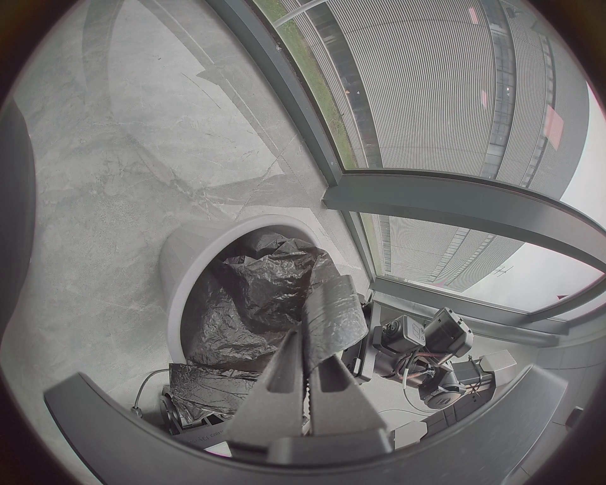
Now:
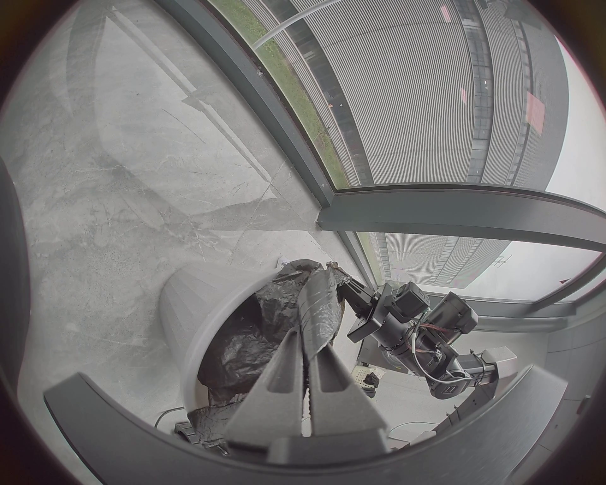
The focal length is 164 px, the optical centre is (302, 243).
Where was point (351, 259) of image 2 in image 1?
[353, 243]
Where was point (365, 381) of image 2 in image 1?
hidden
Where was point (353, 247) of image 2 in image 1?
[357, 232]
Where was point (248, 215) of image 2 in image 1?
[255, 182]
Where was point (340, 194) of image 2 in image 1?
[348, 175]
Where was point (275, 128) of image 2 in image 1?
[289, 102]
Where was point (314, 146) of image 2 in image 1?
[327, 124]
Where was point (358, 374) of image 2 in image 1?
hidden
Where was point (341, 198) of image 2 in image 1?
[349, 178]
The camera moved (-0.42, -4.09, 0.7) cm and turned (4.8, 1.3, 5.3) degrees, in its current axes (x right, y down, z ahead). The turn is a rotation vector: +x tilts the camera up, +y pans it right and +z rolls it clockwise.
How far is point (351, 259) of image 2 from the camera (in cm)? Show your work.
Match in image 1: (353, 243)
Lens distortion: small
Without the rotation = (353, 243) rotated by (-4.8, -1.3, -5.3) degrees = (349, 252)
Disparity in y = 252 - 259 = -7 px, too small to triangulate
Estimated depth ≈ 103.1 cm
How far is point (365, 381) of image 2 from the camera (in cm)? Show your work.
Match in image 1: hidden, so can't triangulate
Estimated depth ≈ 133.2 cm
